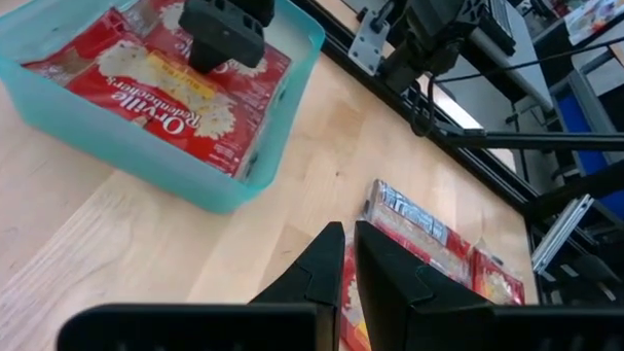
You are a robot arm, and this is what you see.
The spot at (16,199) lies at roughly 21.2 centimeters from the camera.
The range from the camera to the spot at (105,177) is 24.8 centimeters.
Of the spot at (570,66) and the spot at (248,20), the shallower in depth is the spot at (248,20).
Relative to the camera, the spot at (340,60) is deeper than the spot at (440,233) by 7.2 centimeters.
Seen from the camera, the spot at (391,274) lies at a depth of 6.9 centimeters.
